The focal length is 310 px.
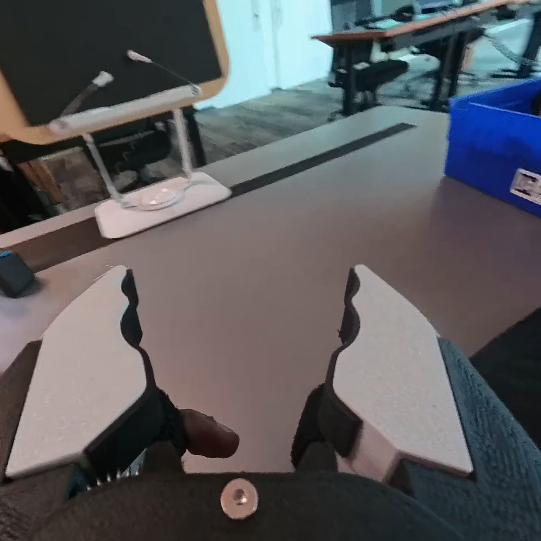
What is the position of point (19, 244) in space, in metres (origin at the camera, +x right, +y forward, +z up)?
(-0.432, 0.491, 0.041)

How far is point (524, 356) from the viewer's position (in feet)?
0.766

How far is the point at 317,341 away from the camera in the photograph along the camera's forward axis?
282 millimetres

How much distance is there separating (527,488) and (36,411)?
96 millimetres

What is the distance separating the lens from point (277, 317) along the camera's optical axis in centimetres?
30.9

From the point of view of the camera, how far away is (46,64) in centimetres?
38.3

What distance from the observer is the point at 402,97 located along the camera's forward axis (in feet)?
11.981

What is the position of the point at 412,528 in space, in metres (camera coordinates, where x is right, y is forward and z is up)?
(0.021, 0.046, -0.039)

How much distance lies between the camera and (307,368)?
10.23 inches

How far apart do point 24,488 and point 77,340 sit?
0.038m

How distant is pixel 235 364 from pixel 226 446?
2.88 inches

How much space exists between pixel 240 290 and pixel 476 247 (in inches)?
10.40

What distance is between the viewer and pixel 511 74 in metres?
3.598

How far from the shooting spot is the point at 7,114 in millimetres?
378

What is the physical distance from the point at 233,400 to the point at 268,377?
3.5 centimetres

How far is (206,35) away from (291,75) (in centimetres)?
528.4

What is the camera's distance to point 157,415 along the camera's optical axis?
0.072m

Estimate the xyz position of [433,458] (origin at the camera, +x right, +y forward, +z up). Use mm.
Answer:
(30, 60, -36)
